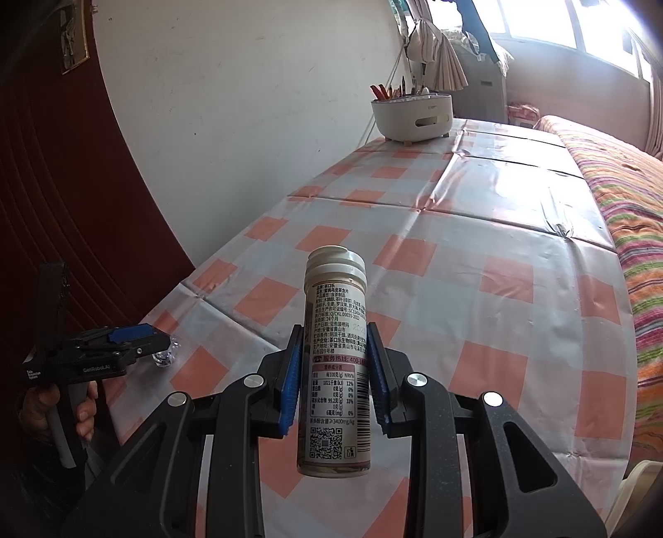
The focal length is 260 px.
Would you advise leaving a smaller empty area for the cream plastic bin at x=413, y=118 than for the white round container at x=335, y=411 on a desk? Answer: No.
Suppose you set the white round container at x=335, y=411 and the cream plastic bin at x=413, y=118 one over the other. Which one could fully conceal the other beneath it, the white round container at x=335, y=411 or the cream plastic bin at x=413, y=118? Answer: The cream plastic bin.
